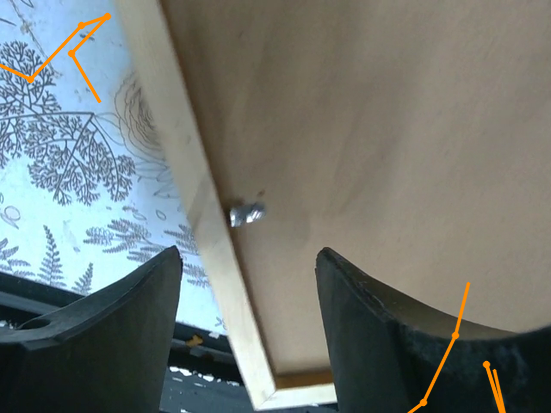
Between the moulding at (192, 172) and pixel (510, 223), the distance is 145 millimeters.
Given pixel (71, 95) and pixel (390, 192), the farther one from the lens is pixel (390, 192).
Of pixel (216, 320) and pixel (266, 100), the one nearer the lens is pixel (266, 100).
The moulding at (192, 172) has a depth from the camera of 151 millimeters.
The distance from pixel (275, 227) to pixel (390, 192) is 53 millimeters.
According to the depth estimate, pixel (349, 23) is 136 millimeters from the camera.
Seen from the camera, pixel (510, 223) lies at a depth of 176 millimeters.
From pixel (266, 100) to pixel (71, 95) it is 79 millimeters.
